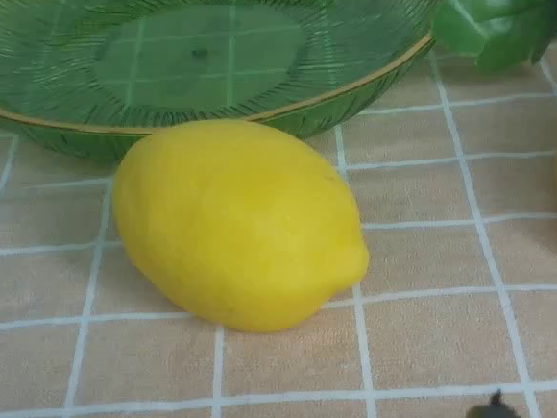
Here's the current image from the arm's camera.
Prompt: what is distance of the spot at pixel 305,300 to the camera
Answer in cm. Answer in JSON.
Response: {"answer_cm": 26.8}

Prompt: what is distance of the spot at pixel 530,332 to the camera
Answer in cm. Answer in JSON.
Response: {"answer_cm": 28.7}

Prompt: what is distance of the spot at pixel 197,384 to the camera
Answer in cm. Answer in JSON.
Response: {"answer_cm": 28.0}

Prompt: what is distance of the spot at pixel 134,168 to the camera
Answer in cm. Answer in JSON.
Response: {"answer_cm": 28.4}

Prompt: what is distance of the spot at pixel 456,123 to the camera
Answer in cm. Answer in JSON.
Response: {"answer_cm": 38.2}

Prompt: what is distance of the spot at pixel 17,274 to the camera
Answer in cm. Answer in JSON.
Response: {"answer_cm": 32.7}

